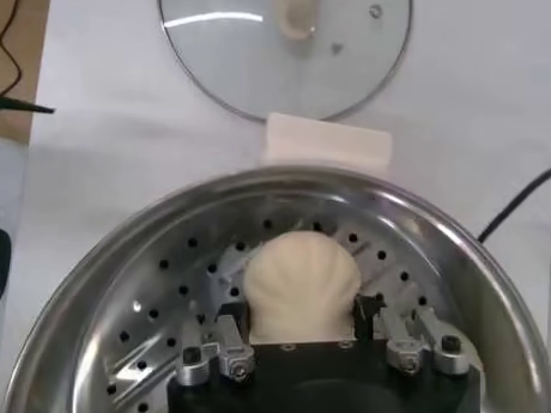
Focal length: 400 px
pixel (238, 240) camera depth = 28cm
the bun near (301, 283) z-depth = 22cm
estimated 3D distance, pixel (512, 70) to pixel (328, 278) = 39cm
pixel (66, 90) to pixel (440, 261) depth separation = 16cm
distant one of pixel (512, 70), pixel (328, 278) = pixel (512, 70)
